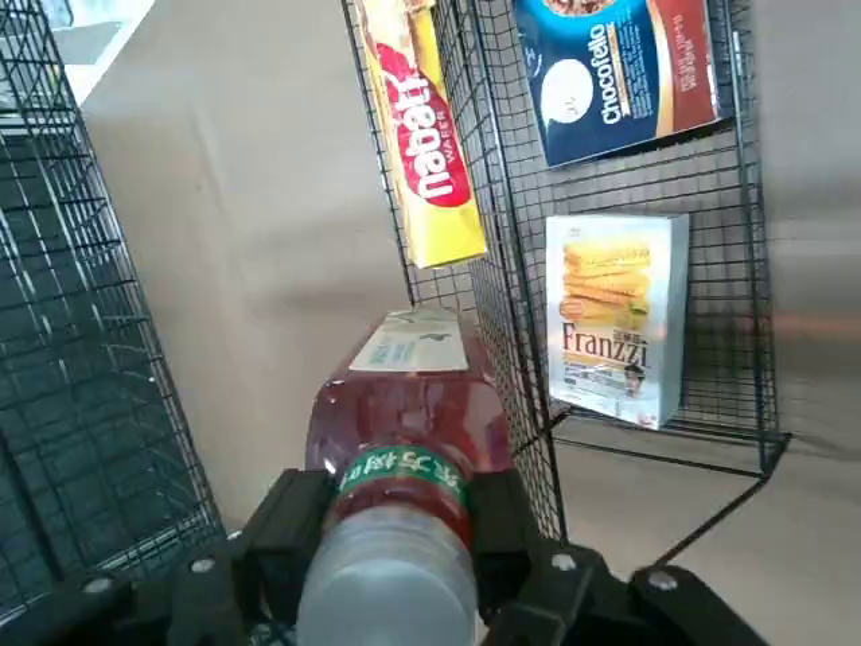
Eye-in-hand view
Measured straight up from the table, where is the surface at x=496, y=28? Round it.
0.02 m.
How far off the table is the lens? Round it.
0.40 m.
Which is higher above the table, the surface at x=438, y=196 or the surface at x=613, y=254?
The surface at x=438, y=196.
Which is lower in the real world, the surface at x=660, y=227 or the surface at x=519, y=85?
The surface at x=519, y=85.
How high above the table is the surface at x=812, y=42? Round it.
0.00 m.
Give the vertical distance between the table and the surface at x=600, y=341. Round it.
0.05 m.
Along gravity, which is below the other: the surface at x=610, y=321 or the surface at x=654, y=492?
The surface at x=654, y=492.
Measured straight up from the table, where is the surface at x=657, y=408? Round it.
0.05 m.
